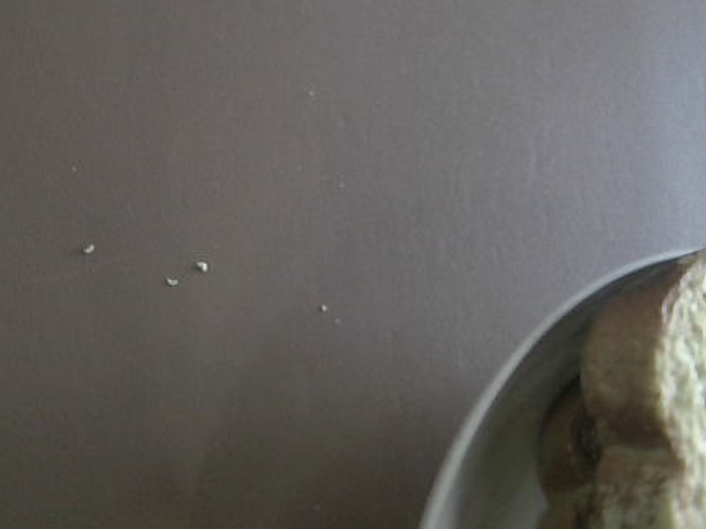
The range from the camera to the spot at pixel column 492, row 9 is 26.5 cm.
The range from the camera to the spot at pixel column 582, row 411 is 16.1 cm.
The range from the camera to the spot at pixel column 310, row 415 is 22.0 cm.
The range from the camera to the spot at pixel column 641, row 469 is 14.0 cm.
The range from the camera to the spot at pixel column 264, row 361 is 21.7 cm.
The range from the camera to the spot at pixel column 171, row 406 is 20.5 cm.
The spot at pixel column 631, row 4 lies at roughly 29.1 cm from the camera.
The estimated distance from the spot at pixel column 641, row 469 to the spot at pixel column 264, row 361 is 11.0 cm.
